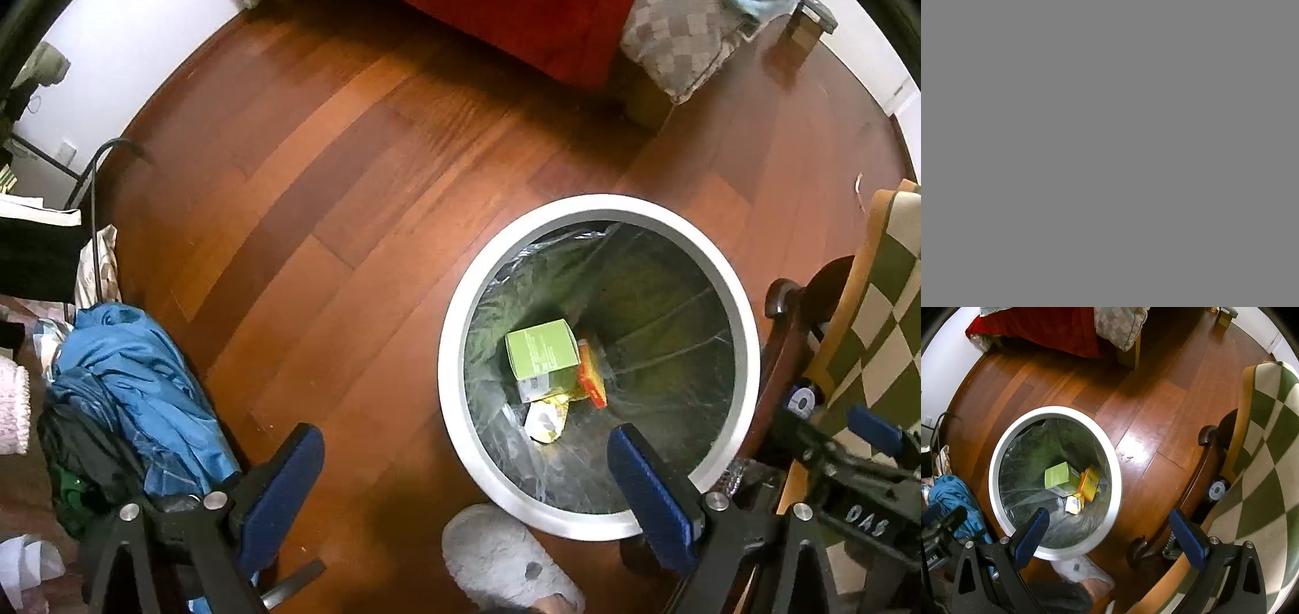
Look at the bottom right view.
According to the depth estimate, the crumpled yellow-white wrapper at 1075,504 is 41.2 centimetres from the camera.
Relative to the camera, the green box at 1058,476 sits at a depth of 35.2 centimetres.
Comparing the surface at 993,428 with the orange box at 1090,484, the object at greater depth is the surface at 993,428.
